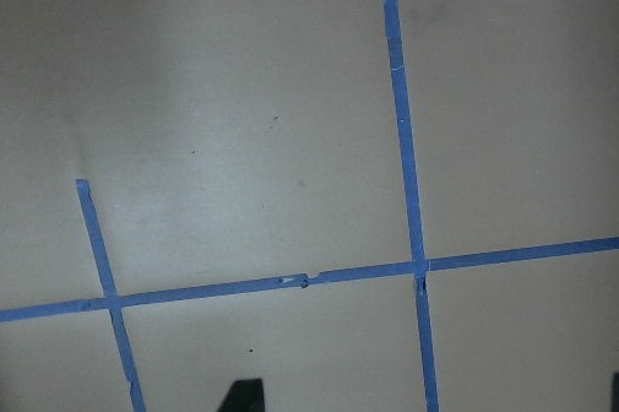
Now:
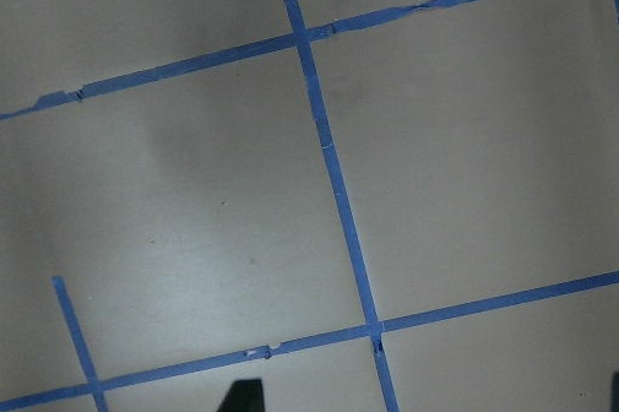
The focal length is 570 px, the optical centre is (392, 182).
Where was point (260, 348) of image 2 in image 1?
[297, 276]
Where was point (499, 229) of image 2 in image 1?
[563, 176]
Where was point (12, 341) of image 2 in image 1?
[24, 246]
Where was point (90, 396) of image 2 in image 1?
[106, 312]
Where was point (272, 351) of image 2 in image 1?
[310, 280]
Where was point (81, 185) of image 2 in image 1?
[120, 81]
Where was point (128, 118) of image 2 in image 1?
[181, 12]
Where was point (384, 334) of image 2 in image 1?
[429, 272]
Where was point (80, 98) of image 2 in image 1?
out of view
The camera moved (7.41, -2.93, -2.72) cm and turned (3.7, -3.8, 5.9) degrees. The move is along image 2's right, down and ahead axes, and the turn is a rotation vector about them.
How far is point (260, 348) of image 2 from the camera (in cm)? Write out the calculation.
Same point in image 1: (297, 276)
Lens distortion: small
With the camera's turn undone = (297, 276) rotated by (-3.7, 3.8, -5.9) degrees = (347, 321)
Shift in x = 347 − 260 = 87 px
Pixels from centre = 347 − 392 = -45 px
Depth = (focal length × move right − pixels from centre × move ahead) ÷ shift = (570 × 7.41 − (-45) × (-2.72)) ÷ 87 = (4223.7 − 122.4) ÷ 87 = 4101.3 ÷ 87 = 47.1 cm
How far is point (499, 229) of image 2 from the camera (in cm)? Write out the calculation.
Same point in image 1: (563, 176)
Lens distortion: small
With the camera's turn undone = (563, 176) rotated by (-3.7, 3.8, -5.9) degrees = (605, 193)
Shift in x = 605 − 499 = 106 px
Pixels from centre = 605 − 392 = 213 px
Depth = (focal length × move right − pixels from centre × move ahead) ÷ shift = (570 × 7.41 − 213 × (-2.72)) ÷ 106 = (4223.7 − (-579.36)) ÷ 106 = 4803.06 ÷ 106 = 45.3 cm
